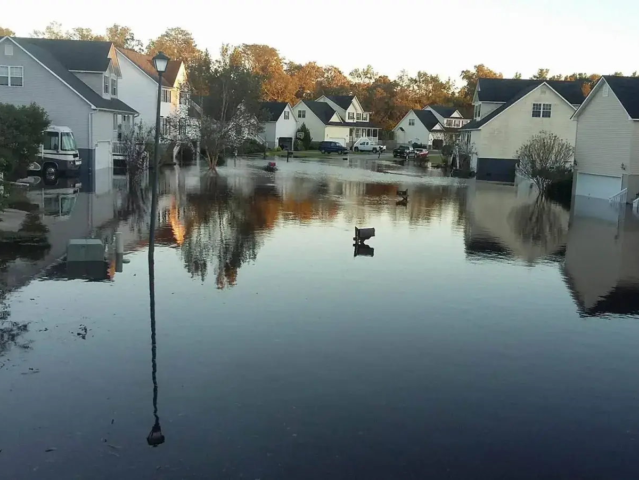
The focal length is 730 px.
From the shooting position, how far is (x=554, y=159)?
44074 millimetres

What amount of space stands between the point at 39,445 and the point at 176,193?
2747cm

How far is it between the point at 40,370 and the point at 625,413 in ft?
24.3

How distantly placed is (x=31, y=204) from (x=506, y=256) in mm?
17719

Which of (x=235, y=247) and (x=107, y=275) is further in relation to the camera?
(x=235, y=247)

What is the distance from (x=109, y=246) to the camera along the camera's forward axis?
1832cm

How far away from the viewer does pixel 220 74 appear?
60.0 metres

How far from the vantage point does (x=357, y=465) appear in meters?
7.24

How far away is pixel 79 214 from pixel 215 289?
40.6ft

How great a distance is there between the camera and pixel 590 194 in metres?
41.0

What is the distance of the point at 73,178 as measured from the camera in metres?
38.9

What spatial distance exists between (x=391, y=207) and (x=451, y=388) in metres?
22.5

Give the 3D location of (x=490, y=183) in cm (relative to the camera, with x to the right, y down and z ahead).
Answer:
(1176, -387, 5052)

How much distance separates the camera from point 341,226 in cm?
2490

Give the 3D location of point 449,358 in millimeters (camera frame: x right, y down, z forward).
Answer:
(1904, 1739, 10767)

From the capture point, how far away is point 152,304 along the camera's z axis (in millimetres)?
13214

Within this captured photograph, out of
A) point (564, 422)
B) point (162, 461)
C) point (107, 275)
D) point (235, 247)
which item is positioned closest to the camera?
point (162, 461)

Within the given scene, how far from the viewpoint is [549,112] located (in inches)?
2210

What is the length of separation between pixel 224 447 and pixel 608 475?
3.84 m

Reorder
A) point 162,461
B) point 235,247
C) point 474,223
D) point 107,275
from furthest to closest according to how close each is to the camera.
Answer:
point 474,223 → point 235,247 → point 107,275 → point 162,461

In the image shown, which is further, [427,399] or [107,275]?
[107,275]

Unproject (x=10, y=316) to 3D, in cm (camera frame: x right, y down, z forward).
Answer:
(-512, 126, 1217)

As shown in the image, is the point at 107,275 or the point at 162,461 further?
the point at 107,275
